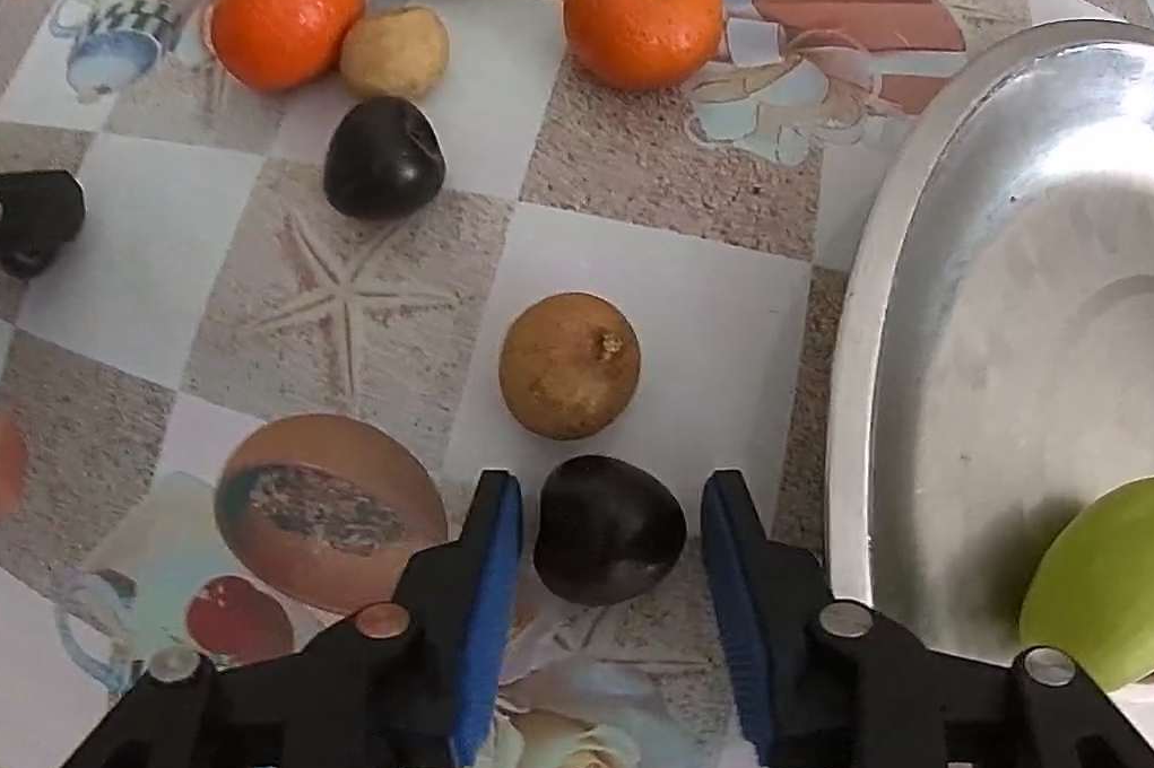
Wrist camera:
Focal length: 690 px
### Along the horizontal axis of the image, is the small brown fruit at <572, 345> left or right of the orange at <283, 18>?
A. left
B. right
B.

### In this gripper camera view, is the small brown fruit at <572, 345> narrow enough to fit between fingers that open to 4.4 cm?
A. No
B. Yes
B.

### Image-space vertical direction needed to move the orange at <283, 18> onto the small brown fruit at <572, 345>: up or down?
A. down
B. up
A.

